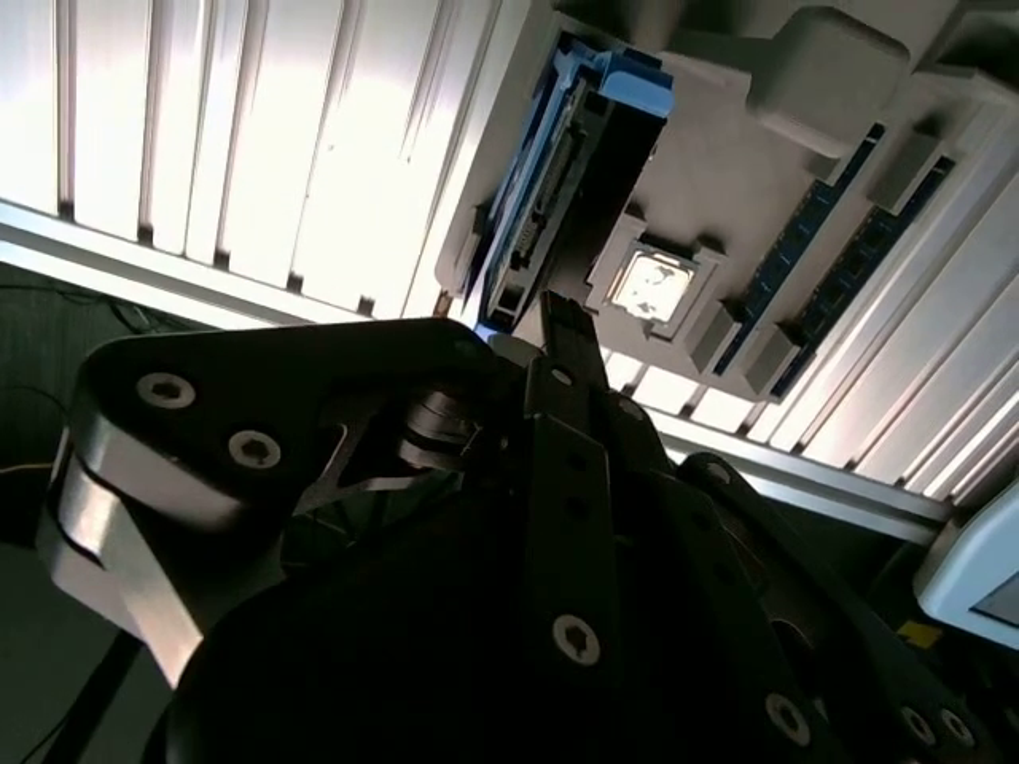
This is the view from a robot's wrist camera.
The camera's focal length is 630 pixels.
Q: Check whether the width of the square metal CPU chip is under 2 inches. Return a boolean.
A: True
